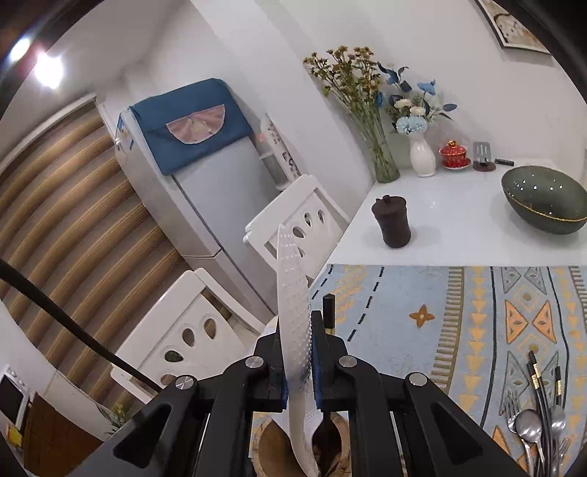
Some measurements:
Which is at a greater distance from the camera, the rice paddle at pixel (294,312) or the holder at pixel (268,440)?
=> holder
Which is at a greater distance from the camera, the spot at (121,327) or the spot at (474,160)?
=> spot at (121,327)
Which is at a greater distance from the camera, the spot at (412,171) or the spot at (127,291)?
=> spot at (127,291)
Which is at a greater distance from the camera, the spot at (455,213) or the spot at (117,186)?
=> spot at (117,186)
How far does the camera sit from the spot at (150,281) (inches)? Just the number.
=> 49.1
